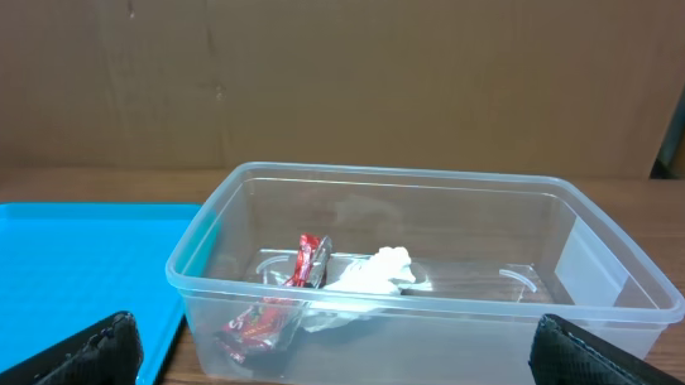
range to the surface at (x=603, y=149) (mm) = 642
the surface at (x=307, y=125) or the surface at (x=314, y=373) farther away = surface at (x=307, y=125)
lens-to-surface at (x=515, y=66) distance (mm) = 579
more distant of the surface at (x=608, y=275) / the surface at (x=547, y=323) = surface at (x=608, y=275)
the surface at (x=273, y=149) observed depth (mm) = 628
